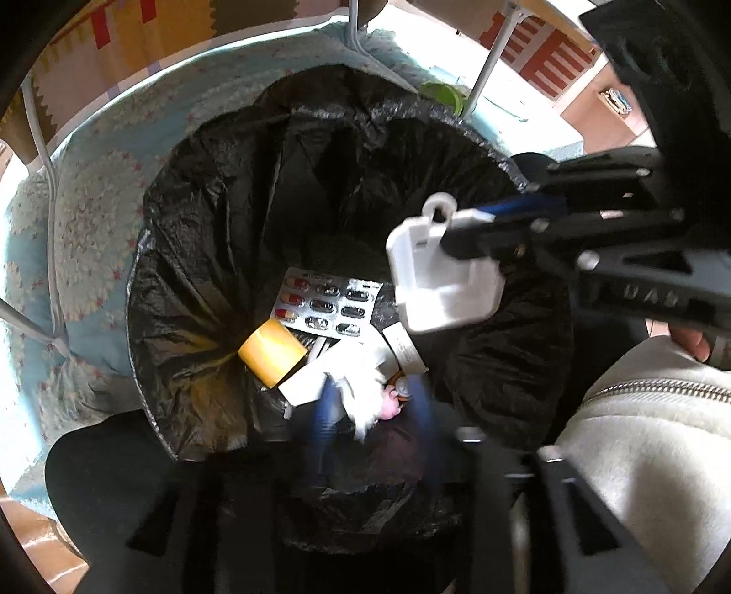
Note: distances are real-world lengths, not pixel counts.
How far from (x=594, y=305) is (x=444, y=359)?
20.3cm

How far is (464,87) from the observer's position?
348 millimetres

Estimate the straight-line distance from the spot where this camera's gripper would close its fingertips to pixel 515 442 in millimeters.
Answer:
92

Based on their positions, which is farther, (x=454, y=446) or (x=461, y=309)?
(x=461, y=309)

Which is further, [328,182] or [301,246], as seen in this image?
[301,246]

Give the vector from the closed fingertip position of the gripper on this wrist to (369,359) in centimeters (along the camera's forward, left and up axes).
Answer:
(11.6, 0.3, -0.7)

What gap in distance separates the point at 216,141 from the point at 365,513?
0.18m

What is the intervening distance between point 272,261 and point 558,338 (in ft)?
0.79

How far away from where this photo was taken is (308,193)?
6.84 inches

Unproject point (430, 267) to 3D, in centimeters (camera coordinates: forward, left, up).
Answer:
(13.4, -2.8, 2.2)

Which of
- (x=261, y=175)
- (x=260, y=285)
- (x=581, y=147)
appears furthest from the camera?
(x=581, y=147)

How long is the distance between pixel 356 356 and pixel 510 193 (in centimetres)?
17.8

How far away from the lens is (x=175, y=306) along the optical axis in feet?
0.37

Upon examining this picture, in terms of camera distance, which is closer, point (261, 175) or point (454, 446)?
point (454, 446)

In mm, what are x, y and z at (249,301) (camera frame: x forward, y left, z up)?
(230, 109, 9)

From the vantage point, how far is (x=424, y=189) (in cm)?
19.0

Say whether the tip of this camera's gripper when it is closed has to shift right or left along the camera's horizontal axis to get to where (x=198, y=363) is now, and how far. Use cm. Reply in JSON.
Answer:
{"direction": "left", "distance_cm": 9.7}

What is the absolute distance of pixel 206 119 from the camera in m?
0.26

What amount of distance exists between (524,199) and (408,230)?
0.06 meters

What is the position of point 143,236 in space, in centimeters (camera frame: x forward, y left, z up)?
(8.0, 9.1, 3.0)

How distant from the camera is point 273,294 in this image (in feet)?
0.81

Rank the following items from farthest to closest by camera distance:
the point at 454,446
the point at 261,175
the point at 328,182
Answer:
the point at 328,182 > the point at 261,175 > the point at 454,446

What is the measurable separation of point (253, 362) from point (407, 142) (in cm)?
19.2

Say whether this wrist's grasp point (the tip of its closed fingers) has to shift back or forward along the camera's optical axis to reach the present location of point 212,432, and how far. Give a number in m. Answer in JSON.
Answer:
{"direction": "back", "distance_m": 0.022}

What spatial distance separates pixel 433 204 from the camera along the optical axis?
119 millimetres

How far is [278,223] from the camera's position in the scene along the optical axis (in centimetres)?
20.1

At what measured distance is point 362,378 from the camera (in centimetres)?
24.2
